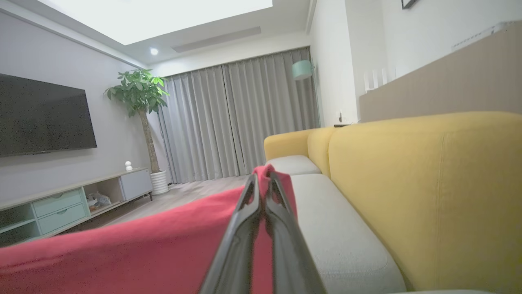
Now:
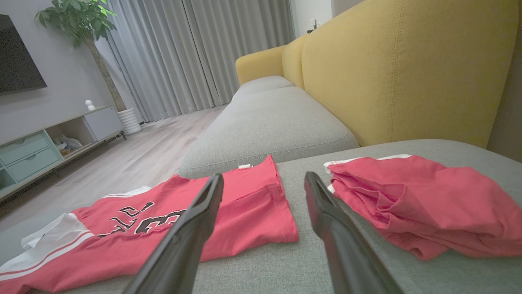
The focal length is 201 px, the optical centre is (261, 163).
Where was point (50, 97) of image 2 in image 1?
[96, 156]
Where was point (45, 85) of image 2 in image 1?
[95, 146]
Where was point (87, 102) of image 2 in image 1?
[127, 163]
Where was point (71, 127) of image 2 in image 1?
[107, 185]
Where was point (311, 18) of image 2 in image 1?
[336, 112]
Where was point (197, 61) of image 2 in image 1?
[230, 135]
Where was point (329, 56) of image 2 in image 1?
[360, 163]
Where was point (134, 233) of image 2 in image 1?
out of view
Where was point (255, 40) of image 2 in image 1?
[283, 121]
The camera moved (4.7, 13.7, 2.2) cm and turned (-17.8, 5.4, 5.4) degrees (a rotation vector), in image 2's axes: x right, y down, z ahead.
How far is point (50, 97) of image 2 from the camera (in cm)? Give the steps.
In image 1: (96, 156)
Lens distortion: too large to triangulate
Depth by eye: about 218.0 cm
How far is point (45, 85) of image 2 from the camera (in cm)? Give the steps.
In image 1: (95, 146)
Lens distortion: too large to triangulate
Depth by eye: about 208.8 cm
